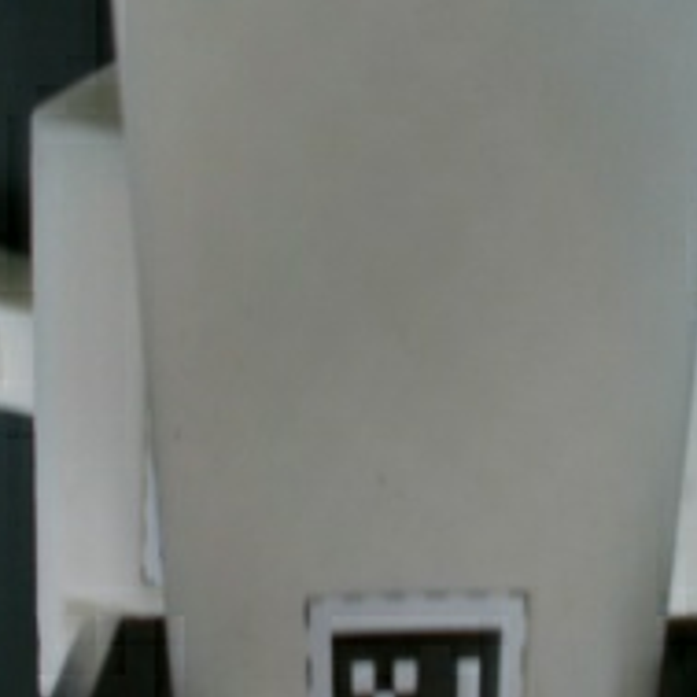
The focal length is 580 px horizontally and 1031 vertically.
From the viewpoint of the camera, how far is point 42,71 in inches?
8.34

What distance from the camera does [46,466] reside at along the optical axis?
3.84 inches

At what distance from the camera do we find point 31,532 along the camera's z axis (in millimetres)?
243

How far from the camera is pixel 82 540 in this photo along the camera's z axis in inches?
3.91

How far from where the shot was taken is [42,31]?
0.688 ft

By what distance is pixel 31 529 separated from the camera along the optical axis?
0.243 metres

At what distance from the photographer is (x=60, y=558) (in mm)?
100

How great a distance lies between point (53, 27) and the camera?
209 millimetres
